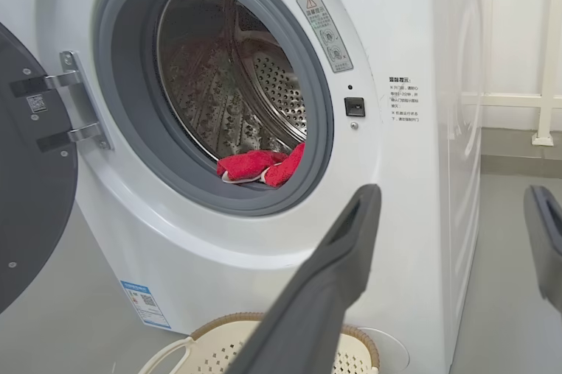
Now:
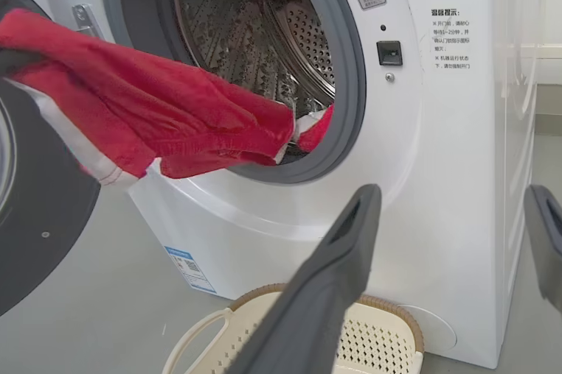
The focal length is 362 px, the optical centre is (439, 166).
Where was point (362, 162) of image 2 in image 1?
[324, 195]
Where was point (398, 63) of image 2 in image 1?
[361, 115]
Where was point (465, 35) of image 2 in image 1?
[414, 97]
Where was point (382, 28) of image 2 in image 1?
[349, 87]
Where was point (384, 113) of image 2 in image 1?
[348, 154]
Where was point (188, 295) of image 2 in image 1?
[138, 333]
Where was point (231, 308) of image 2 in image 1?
[193, 337]
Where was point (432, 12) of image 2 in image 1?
[390, 79]
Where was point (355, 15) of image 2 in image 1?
[327, 76]
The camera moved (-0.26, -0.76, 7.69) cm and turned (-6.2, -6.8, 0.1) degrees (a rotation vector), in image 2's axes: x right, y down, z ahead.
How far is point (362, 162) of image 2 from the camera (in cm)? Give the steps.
Match in image 1: (324, 195)
Lens distortion: small
Corrected for the turn = (324, 195) rotated by (6.2, 6.8, -0.1) degrees = (370, 156)
Shift in x = 370 − 362 = 8 px, too small to triangulate
Estimated depth ≈ 40.7 cm
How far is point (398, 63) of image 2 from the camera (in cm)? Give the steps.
Match in image 1: (361, 115)
Lens distortion: small
Corrected for the turn = (361, 115) rotated by (6.2, 6.8, -0.1) degrees = (404, 76)
Shift in y = 76 − 63 = 13 px
Pixels from centre = 76 − 166 = -90 px
Depth = (focal length × move down − pixels from centre × move ahead) ÷ shift = (362 × (-0.76) − (-90) × 7.69) ÷ 13 = (-275.12 − (-692.1)) ÷ 13 = 416.98 ÷ 13 = 32.1 cm
